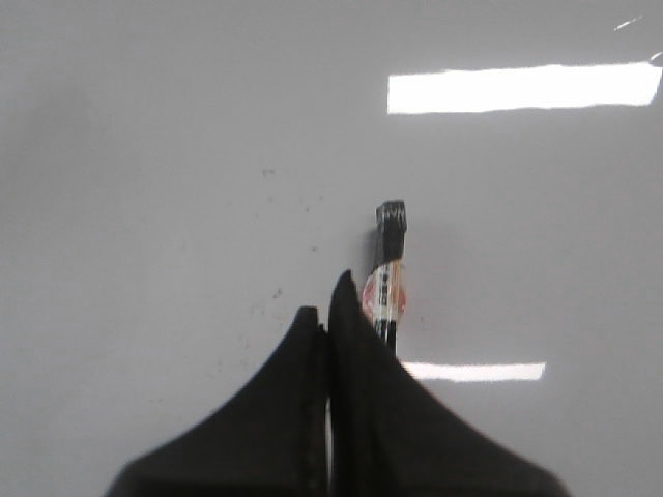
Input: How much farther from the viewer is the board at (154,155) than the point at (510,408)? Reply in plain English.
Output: Relative to the camera, the board at (154,155) is deeper than the point at (510,408) by 5.9 cm.
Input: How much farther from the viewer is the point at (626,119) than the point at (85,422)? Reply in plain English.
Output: Relative to the camera, the point at (626,119) is deeper than the point at (85,422) by 6.3 cm.
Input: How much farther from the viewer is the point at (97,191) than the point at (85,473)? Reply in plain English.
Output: Relative to the camera, the point at (97,191) is deeper than the point at (85,473) by 6.0 cm.
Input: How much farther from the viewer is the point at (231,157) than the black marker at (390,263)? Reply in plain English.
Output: Relative to the camera, the point at (231,157) is deeper than the black marker at (390,263) by 5.4 cm.
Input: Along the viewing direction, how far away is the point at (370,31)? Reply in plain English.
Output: The point at (370,31) has a depth from the camera of 42.4 cm.
